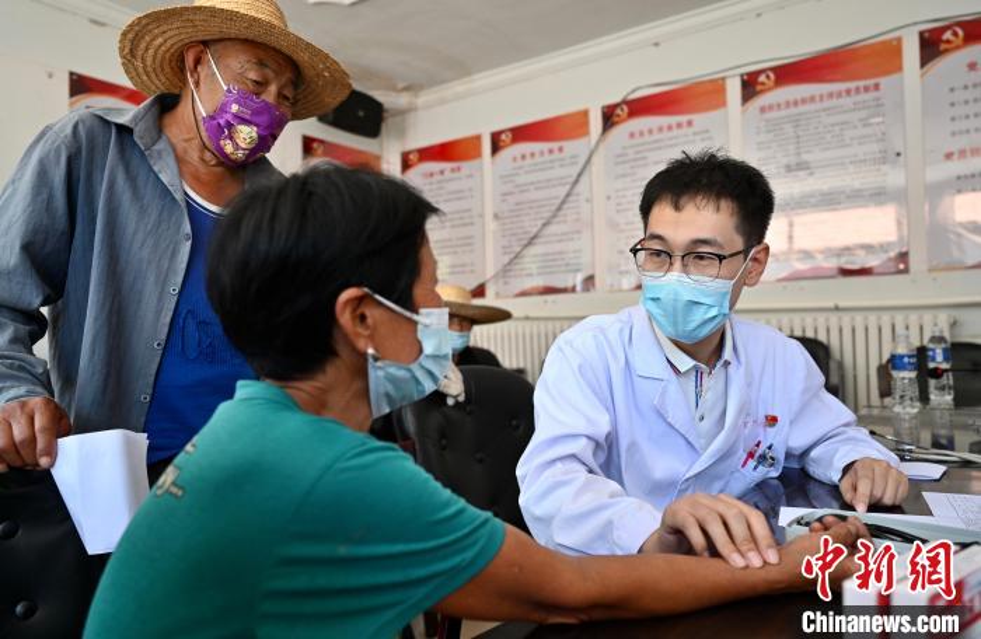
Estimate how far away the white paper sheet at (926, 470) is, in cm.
124.1
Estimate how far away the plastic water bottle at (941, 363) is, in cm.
260.4
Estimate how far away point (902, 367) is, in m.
2.527
